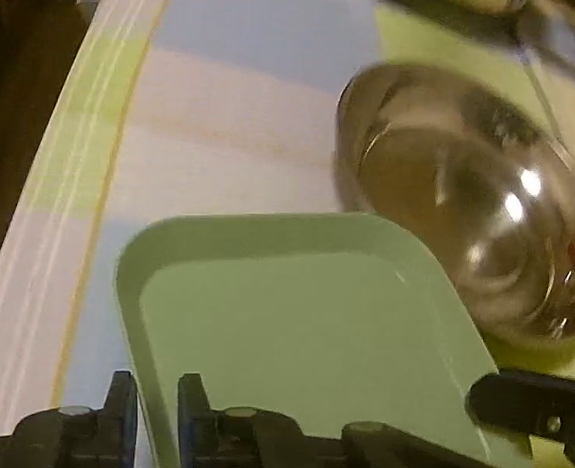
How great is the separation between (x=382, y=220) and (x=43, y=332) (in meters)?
0.152

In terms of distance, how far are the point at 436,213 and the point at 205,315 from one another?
0.669 feet

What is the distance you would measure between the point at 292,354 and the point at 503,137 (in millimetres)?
287

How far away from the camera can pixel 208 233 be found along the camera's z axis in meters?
0.203

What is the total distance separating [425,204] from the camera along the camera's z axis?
0.352 m

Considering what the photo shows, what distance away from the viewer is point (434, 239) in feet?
1.106

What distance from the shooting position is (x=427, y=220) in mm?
344

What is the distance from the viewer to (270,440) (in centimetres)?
9.6

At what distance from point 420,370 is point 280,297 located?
0.060 meters

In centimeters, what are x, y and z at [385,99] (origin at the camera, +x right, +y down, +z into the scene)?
(6.5, -8.5, 36.0)

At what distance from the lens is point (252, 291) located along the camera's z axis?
0.204 meters

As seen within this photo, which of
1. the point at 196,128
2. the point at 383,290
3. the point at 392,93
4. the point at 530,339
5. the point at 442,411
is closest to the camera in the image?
the point at 442,411

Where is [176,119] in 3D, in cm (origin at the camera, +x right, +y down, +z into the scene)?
(-6.4, -6.7, 32.8)

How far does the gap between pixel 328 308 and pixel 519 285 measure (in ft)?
0.607

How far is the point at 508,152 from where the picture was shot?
402 millimetres

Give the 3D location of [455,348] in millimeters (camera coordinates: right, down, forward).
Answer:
(67, 43, 216)

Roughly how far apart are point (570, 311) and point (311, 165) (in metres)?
0.184

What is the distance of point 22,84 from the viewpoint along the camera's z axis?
130.7 cm

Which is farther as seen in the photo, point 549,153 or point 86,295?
point 549,153

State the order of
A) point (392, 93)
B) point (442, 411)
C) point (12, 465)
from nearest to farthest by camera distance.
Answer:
1. point (12, 465)
2. point (442, 411)
3. point (392, 93)

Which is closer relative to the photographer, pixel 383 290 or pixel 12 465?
pixel 12 465

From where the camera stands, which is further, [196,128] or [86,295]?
[196,128]

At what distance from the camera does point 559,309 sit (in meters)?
0.326
